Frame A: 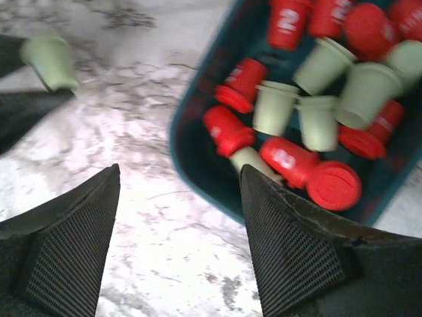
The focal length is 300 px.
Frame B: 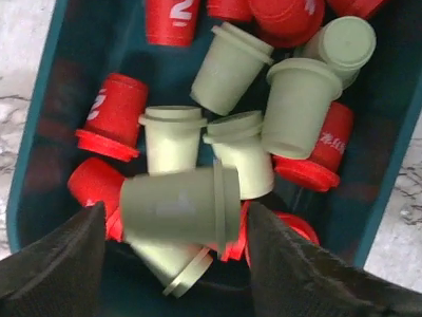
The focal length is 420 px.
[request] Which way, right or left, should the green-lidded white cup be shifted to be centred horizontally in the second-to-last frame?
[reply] left
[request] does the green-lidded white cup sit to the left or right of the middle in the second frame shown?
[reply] right
